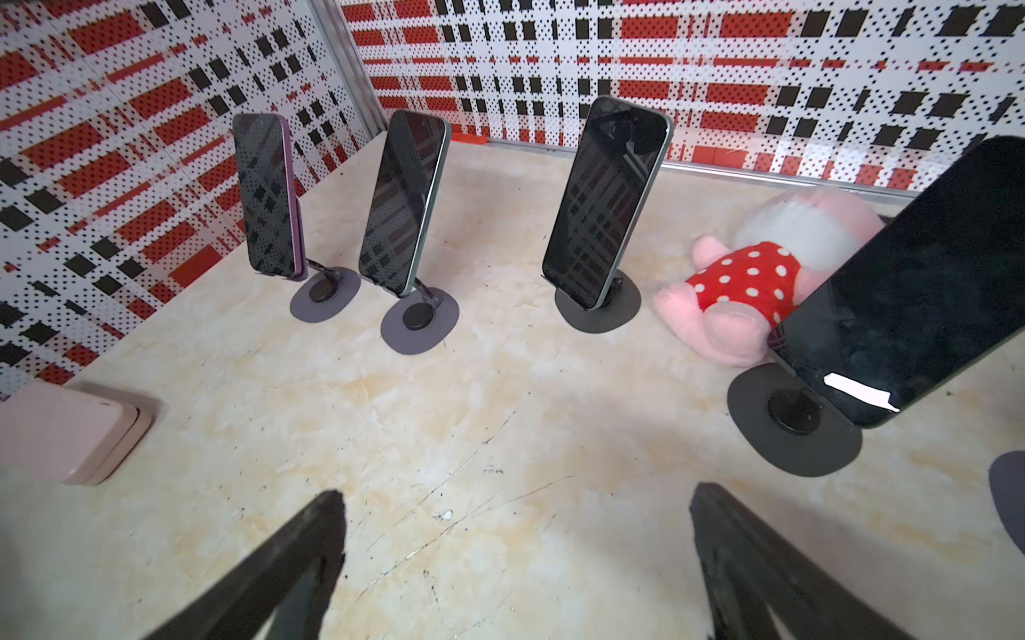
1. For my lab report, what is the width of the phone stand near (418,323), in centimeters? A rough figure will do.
8 cm
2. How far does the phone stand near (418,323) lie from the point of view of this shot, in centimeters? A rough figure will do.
38 cm
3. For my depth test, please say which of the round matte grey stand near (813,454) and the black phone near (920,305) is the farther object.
the round matte grey stand
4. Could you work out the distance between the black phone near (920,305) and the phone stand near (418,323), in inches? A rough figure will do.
15 in
